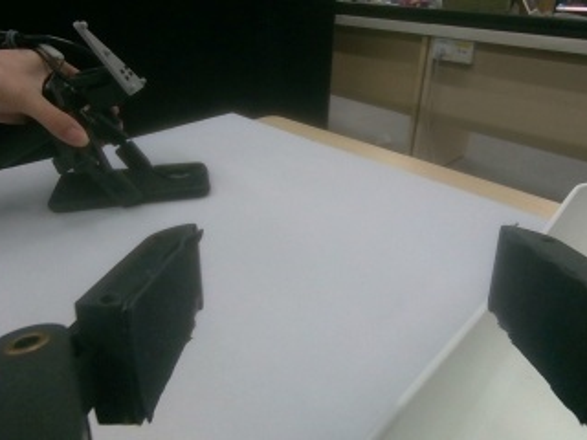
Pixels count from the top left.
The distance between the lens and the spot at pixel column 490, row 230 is 15.1in.
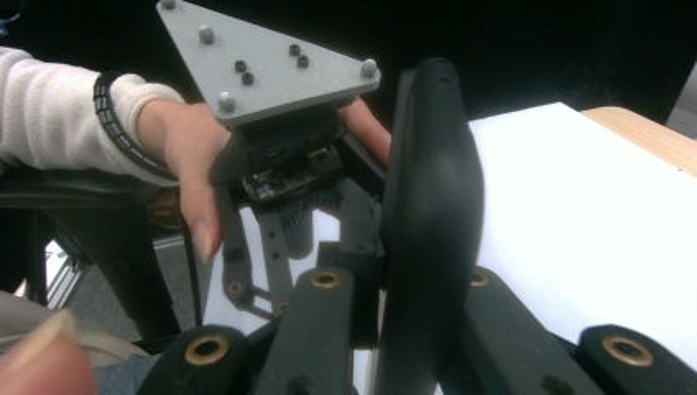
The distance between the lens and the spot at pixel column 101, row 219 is 15.9in.
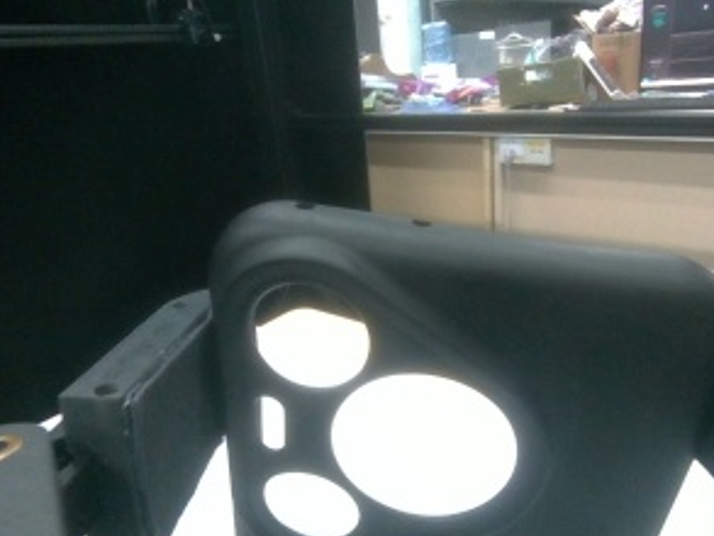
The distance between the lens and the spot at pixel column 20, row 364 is 44.5in.
